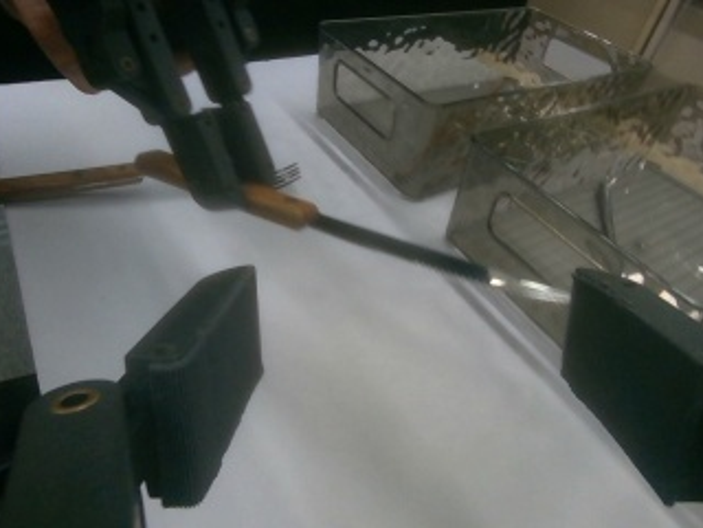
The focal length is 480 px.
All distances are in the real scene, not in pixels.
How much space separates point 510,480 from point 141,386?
193 mm

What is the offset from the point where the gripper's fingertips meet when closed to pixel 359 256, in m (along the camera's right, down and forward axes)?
(-0.008, -0.011, 0.193)

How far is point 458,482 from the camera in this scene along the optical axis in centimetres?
20.8

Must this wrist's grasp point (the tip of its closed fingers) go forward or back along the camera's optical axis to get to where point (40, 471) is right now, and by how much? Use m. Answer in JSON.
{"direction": "back", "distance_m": 0.060}

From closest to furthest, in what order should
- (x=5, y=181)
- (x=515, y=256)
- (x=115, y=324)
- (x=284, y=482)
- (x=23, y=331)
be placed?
1. (x=284, y=482)
2. (x=115, y=324)
3. (x=515, y=256)
4. (x=5, y=181)
5. (x=23, y=331)

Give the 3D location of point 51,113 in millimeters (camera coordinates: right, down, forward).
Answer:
(-234, -118, 380)

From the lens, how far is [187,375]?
0.067 metres

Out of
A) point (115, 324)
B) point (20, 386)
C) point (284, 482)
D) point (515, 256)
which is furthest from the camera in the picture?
point (20, 386)

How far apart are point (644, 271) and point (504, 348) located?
85 millimetres

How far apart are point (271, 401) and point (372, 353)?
5.8 centimetres

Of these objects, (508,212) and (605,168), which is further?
(605,168)

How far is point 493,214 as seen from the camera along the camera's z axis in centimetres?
27.8

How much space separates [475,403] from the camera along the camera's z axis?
23.7 centimetres

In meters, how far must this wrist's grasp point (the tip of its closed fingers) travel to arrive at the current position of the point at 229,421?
0.049

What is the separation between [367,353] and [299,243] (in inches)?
3.63

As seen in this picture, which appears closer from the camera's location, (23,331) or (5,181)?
(5,181)

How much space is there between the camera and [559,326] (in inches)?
10.24

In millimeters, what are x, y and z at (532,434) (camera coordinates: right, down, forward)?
(88, 83, 228)

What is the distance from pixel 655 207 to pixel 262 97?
0.353 metres

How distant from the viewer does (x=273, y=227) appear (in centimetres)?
31.6

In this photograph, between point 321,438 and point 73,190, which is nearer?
point 321,438

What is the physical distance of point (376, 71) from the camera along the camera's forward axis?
0.333 meters

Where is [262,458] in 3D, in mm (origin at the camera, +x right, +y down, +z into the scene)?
(-38, 84, 208)

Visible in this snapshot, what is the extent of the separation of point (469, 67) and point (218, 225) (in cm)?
34.0

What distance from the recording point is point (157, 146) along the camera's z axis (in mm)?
366

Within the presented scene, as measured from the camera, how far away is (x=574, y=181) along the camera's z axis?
384mm

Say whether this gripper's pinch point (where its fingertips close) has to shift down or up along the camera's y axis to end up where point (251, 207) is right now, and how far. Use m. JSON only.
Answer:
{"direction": "up", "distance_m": 0.030}
